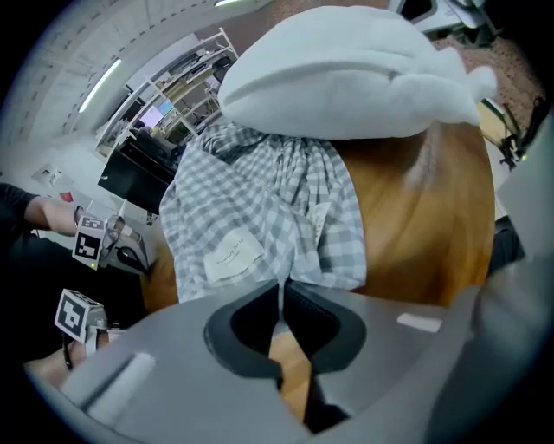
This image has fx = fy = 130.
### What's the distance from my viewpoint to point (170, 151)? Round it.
Roughly 5 feet.

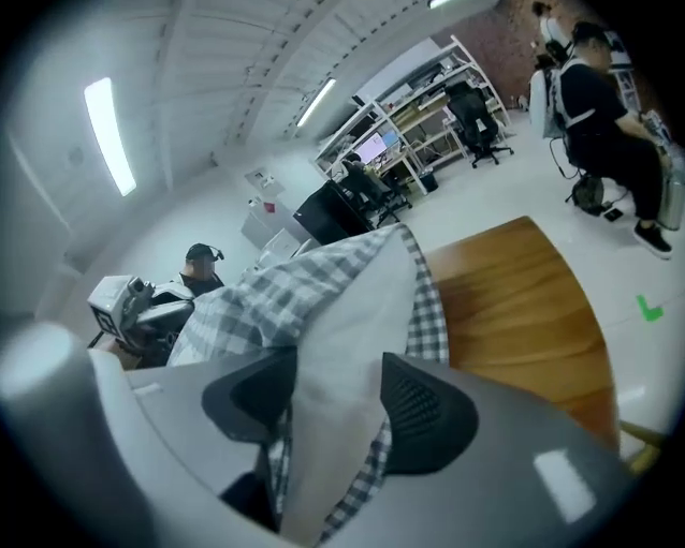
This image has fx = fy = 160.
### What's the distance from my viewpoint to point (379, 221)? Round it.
Roughly 8 feet.

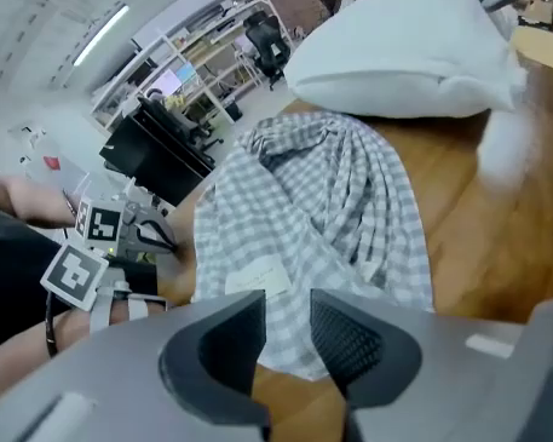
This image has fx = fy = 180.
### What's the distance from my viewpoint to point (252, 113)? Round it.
Roughly 7 feet.

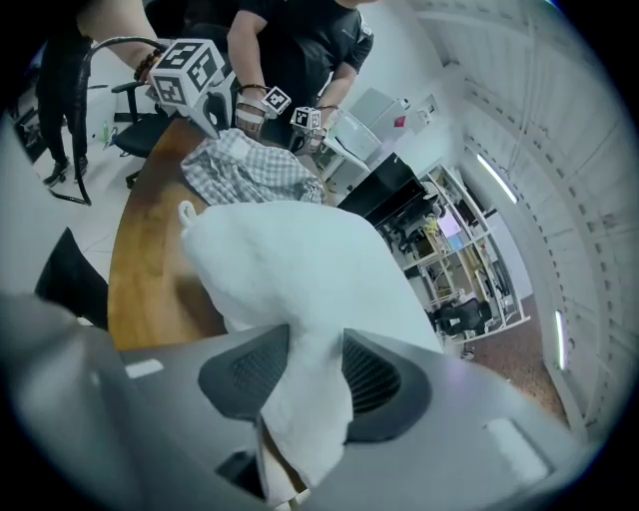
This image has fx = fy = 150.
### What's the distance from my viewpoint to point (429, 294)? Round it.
Roughly 9 feet.

